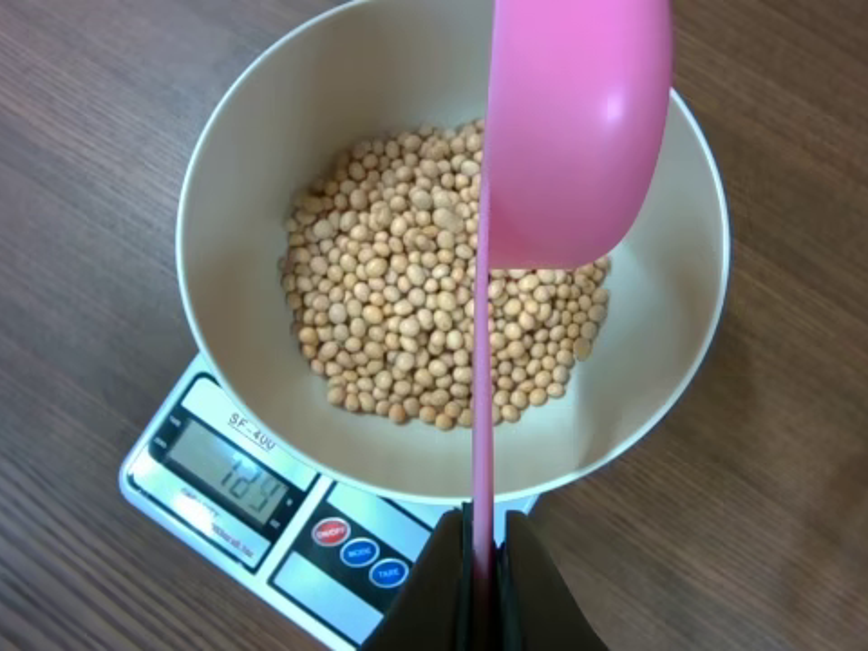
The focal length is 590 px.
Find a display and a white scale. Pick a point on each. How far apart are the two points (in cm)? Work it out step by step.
Display: pixel (228, 471), depth ≈ 24.0 cm
White scale: pixel (317, 543), depth ≈ 23.6 cm
Offset across the image ≈ 4.7 cm
Depth offset = 24.0 - 23.6 = 0.4 cm
Straight-line distance = sqrt(offset across the image^2 + depth offset^2) = sqrt(4.7^2 + 0.4^2) = 4.7 cm
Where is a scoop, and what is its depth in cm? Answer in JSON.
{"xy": [583, 51], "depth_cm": 9.7}
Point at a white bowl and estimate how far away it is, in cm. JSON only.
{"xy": [377, 71], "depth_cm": 21.4}
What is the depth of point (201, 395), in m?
0.244
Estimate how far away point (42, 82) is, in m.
0.295
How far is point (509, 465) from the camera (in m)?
0.186
